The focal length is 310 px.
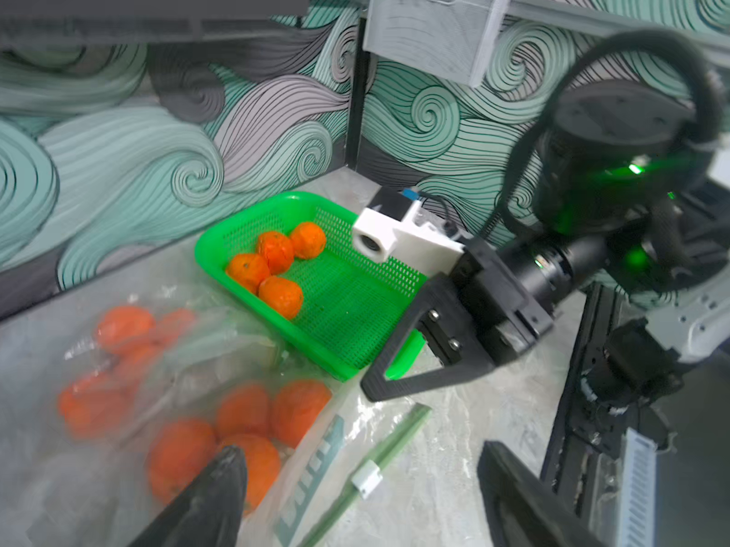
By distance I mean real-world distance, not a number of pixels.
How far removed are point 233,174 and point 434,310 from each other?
0.636 metres

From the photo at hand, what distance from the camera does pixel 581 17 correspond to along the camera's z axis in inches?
20.93

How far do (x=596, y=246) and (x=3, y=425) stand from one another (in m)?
0.629

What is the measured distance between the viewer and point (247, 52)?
58.9 centimetres

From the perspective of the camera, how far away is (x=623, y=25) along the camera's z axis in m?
0.510

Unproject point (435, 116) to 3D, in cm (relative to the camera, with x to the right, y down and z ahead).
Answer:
(17.4, -36.6, 77.4)

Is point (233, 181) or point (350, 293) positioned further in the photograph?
point (233, 181)

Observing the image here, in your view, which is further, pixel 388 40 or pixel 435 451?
pixel 388 40

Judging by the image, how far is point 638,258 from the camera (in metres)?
0.214

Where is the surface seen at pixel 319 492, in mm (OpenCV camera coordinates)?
(-26, 117, 172)

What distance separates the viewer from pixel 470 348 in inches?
7.38

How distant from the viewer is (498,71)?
0.658 meters

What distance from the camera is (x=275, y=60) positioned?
0.643 meters

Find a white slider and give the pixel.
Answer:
(365, 478)

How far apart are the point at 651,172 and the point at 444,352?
145 millimetres

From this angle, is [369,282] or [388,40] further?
[388,40]

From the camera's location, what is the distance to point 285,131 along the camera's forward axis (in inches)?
29.38

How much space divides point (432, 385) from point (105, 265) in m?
0.634
